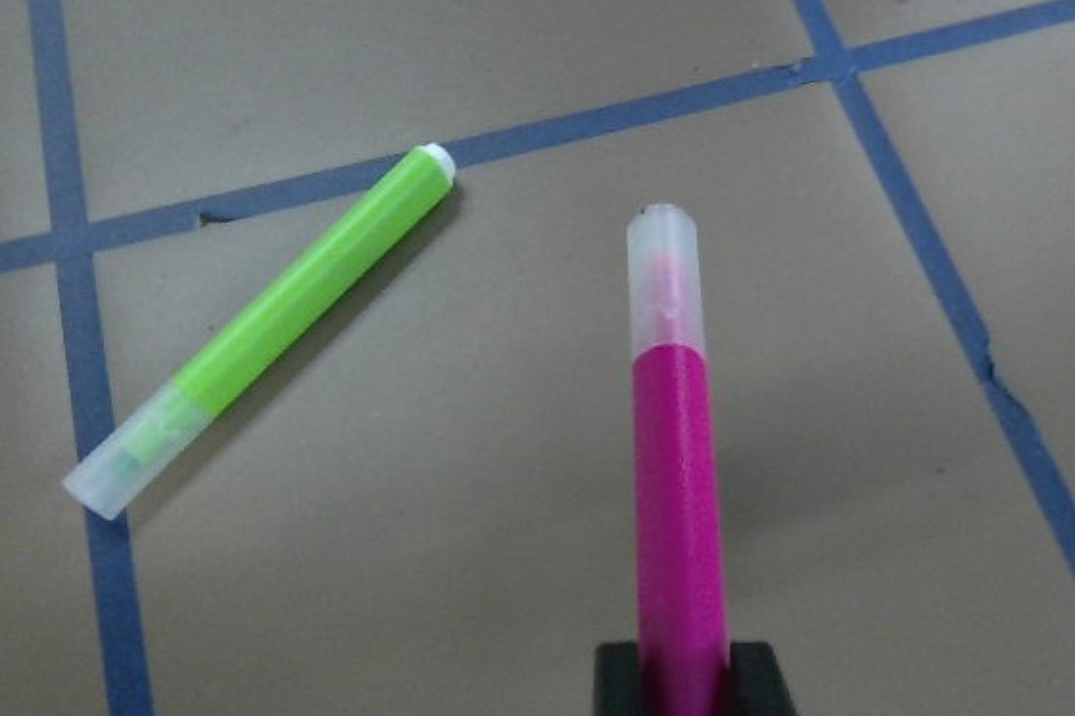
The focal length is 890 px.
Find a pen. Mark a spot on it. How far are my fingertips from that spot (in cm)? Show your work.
Where the fingertips would meet: pixel (683, 703), depth ≈ 16.0 cm
Pen: pixel (233, 361), depth ≈ 23.4 cm
Ahead = object depth − fingertip depth = 23.4 − 16.0 = 7.4 cm
Right of the fingertips ≈ -11.2 cm
Down from the fingertips ≈ -6.3 cm
Distance = √(ahead² + right² + down²) = √(7.4² + (-11.2)² + (-6.3)²) = 14.8 cm
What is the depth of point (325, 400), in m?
0.24
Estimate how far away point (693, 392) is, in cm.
17.2
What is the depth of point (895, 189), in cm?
27.7
